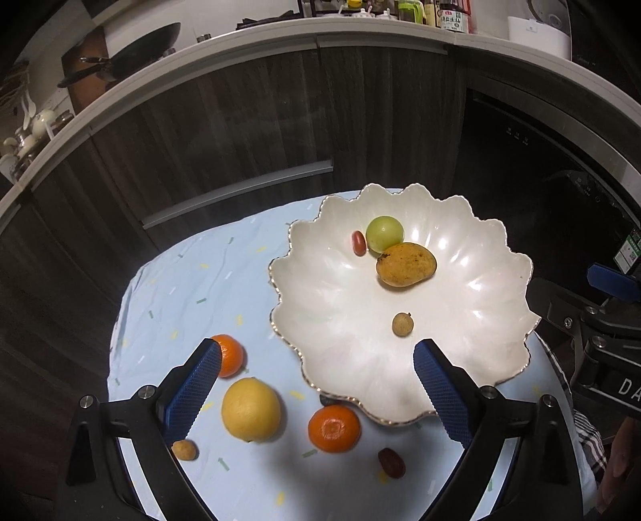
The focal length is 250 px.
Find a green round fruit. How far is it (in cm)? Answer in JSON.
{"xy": [383, 232], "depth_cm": 28.4}
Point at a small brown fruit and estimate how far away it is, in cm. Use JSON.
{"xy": [401, 324], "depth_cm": 23.3}
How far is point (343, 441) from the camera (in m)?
0.17
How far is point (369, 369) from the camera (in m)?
0.23
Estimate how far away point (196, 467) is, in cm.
17.4
